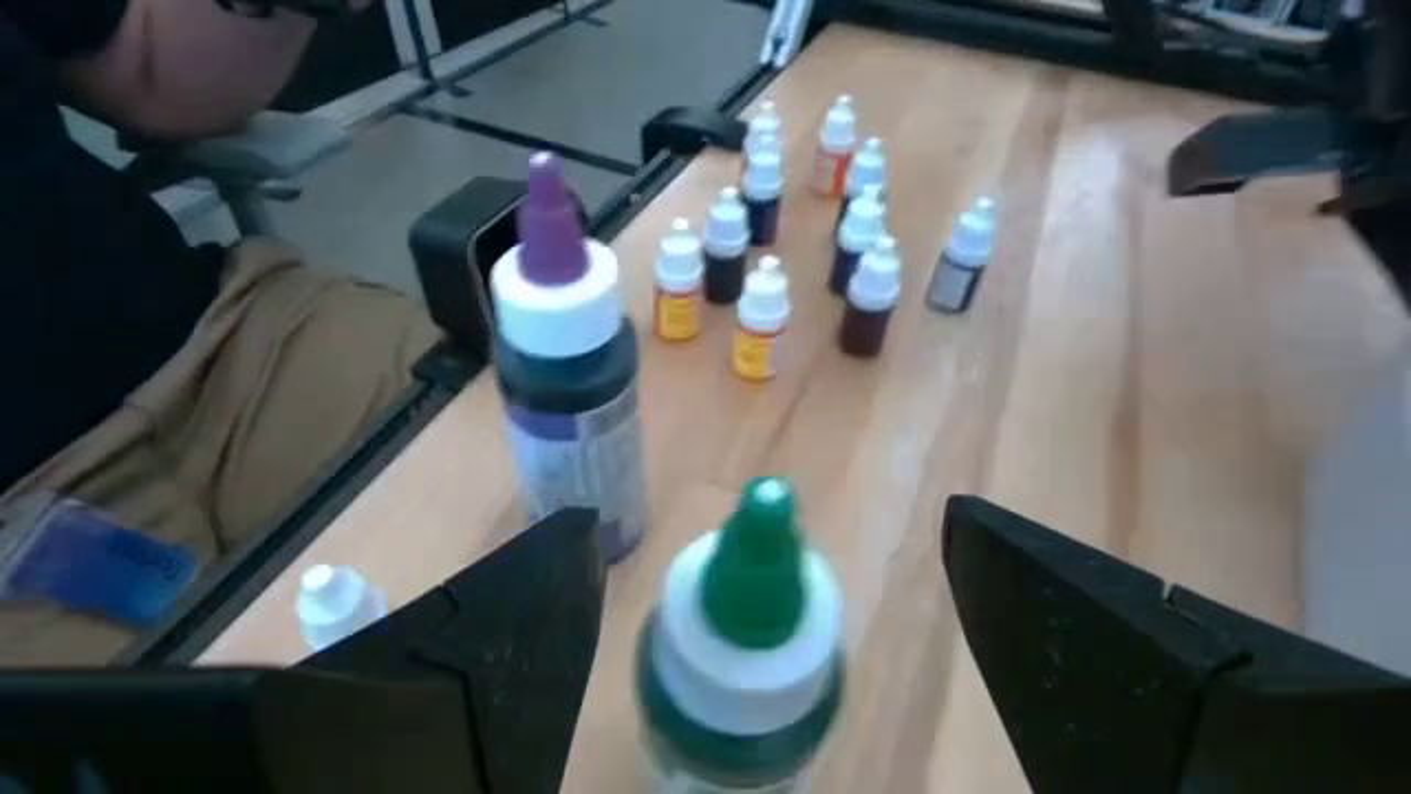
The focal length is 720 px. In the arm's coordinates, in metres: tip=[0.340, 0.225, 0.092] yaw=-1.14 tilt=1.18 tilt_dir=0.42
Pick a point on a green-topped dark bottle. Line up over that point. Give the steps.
Green-topped dark bottle: at (746, 629)
Where the gripper would land: (747, 766)
Offset right in the picture ≈ -0.006 m
Offset up in the picture ≈ -0.018 m, after correcting for the viewing angle (in raw pixels, the point is above the landing spot)
Picture right, in the arm's axes = (cos(yaw), sin(yaw)) = (cos(-1.14), sin(-1.14)) = (0.418, -0.909)
Picture up, in the arm's axes = (-sin(yaw), cos(yaw)) = (0.909, 0.418)
Move = offset right × picture right + offset up × picture up = -0.006 × (0.418, -0.909) + (-0.018) × (0.909, 0.418) = (-0.019, -0.002) m
Target = tip + move = (0.340, 0.225) + (-0.019, -0.002) = (0.321, 0.223) m
Length of the move = √((-0.019)² + (-0.002)²) = 0.019 m
Already lined up (within 0.02 m)? 0.019 < 0.02, so yes
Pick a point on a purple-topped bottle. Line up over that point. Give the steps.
Purple-topped bottle: at (565, 378)
Where the gripper would land: (747, 766)
Offset right in the picture ≈ -0.042 m
Offset up in the picture ≈ 0.054 m
Picture right, in the arm's axes = (cos(yaw), sin(yaw)) = (cos(-1.14), sin(-1.14)) = (0.418, -0.909)
Picture up, in the arm's axes = (-sin(yaw), cos(yaw)) = (0.909, 0.418)
Move = offset right × picture right + offset up × picture up = -0.042 × (0.418, -0.909) + 0.054 × (0.909, 0.418) = (0.032, 0.061) m
Target = tip + move = (0.340, 0.225) + (0.032, 0.061) = (0.372, 0.286) m
Length of the move = √(0.032² + 0.061²) = 0.069 m
Already lined up (within 0.02 m)? 0.069 ≥ 0.02, so no
